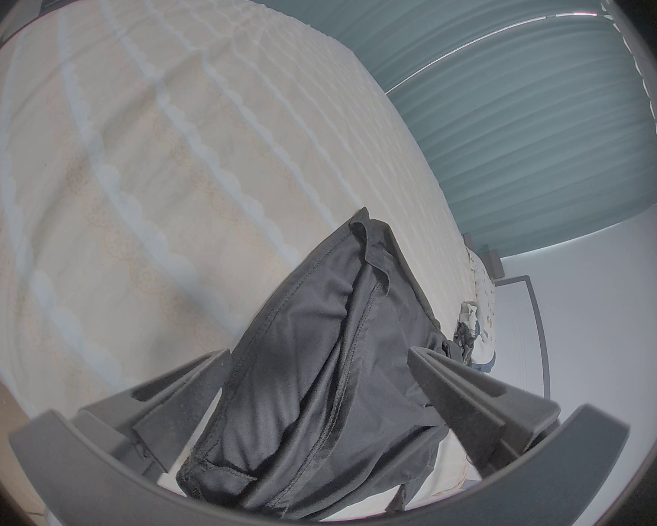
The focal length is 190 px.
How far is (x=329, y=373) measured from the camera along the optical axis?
0.523ft

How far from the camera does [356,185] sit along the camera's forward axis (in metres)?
0.283

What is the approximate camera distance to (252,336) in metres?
0.122

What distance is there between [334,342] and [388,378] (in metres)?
0.113

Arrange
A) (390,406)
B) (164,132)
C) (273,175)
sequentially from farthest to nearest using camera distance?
(390,406) → (273,175) → (164,132)

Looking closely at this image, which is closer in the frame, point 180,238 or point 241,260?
point 180,238

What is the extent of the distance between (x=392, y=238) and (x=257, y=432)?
264 mm

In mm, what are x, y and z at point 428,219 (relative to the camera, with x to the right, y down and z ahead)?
(318, -136, 567)

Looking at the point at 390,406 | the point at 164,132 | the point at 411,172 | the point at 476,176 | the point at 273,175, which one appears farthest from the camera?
the point at 476,176

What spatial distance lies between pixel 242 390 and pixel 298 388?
0.152ft

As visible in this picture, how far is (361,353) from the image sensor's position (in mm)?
189

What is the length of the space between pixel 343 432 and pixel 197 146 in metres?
0.291

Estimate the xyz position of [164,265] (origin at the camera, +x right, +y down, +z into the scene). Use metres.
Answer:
(-0.102, 0.002, 0.097)

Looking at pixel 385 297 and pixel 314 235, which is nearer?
pixel 314 235

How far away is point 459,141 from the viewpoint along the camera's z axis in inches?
42.13

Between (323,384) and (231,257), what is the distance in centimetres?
13.0

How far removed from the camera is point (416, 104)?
1.026m

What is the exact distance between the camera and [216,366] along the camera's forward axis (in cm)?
7.8

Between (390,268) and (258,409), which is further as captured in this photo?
(390,268)

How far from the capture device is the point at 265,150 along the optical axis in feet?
0.566

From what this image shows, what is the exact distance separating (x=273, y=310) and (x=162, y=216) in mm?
104

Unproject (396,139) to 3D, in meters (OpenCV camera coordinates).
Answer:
(0.243, -0.427, 0.583)

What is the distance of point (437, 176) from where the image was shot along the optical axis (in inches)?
51.65
